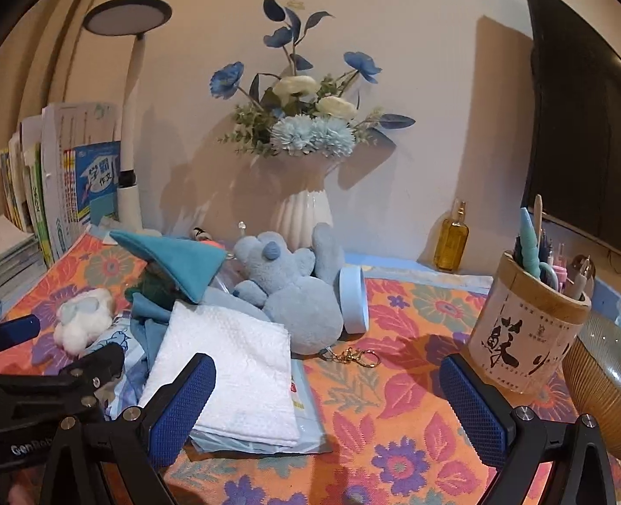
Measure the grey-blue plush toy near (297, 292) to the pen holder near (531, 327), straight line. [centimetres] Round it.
About 19 cm
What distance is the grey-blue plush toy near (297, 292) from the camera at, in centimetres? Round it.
About 23 cm
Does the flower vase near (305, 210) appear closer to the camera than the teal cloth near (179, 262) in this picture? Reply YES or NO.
NO
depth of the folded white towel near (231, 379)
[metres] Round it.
About 0.16 m
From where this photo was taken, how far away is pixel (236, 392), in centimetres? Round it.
About 15 cm
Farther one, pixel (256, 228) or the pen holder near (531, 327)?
Pixel (256, 228)
